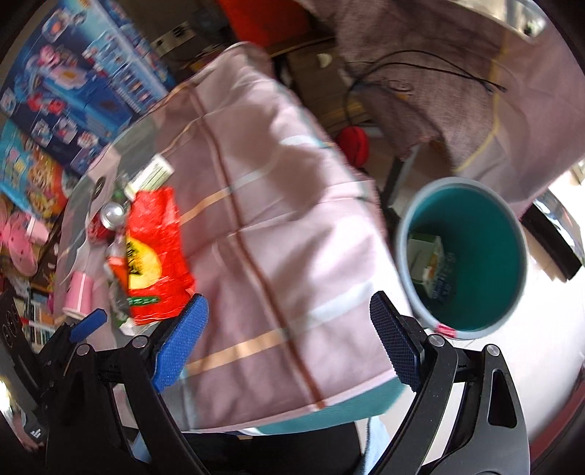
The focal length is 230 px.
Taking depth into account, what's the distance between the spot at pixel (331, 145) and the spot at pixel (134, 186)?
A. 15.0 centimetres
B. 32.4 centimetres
B. 32.4 centimetres
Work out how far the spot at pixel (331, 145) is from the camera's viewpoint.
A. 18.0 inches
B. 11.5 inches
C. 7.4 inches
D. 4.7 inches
B. 11.5 inches
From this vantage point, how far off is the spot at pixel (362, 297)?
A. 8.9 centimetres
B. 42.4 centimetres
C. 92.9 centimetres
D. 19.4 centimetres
D. 19.4 centimetres
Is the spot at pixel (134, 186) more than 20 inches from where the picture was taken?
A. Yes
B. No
B. No
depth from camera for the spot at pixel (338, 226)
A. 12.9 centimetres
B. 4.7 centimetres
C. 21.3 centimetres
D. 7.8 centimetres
C. 21.3 centimetres
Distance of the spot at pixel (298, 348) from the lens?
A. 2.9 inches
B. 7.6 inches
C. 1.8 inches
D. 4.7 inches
B. 7.6 inches
